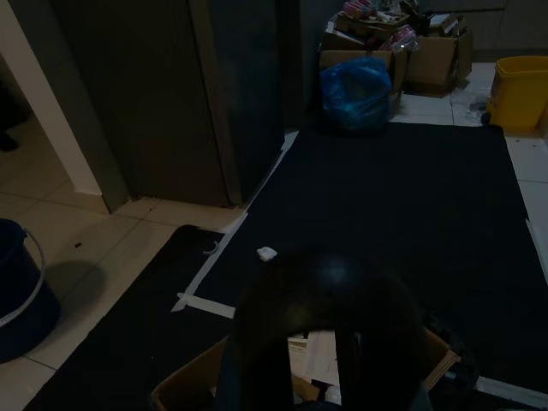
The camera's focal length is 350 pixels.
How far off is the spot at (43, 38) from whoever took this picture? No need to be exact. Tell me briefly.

About 965 millimeters from the camera.

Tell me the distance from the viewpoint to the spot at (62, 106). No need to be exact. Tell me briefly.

1040 millimeters, roughly.

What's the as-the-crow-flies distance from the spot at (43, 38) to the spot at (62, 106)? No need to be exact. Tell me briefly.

Best guess: 184 millimeters.

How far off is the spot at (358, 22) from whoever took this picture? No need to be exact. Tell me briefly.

Approximately 1555 millimeters.

